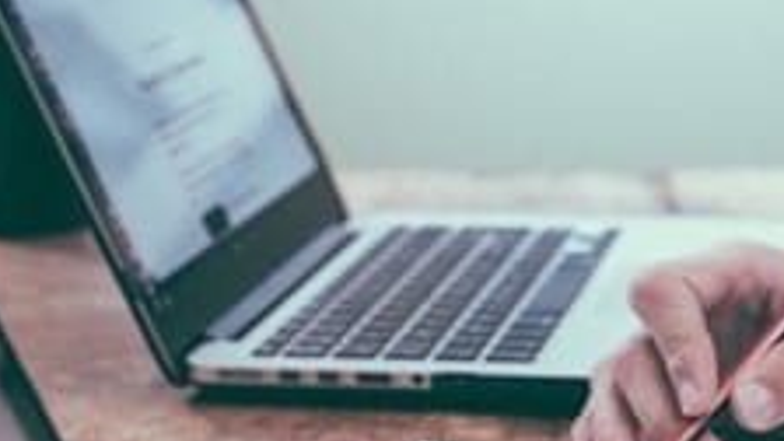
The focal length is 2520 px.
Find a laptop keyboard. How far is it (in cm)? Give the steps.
Pixel: (446, 295)
Edge pixels: (257, 348), (610, 243)
Apparent size = √((610 - 257)² + (348 - 243)²) = 368 px
Actual size ≈ 12.7 cm
Distance from the camera = focal length × actual size / apparent size = 2520 × 12.7 / 368 = 87.0 cm
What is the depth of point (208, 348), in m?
0.813
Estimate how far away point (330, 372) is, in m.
0.798
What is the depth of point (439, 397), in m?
0.798
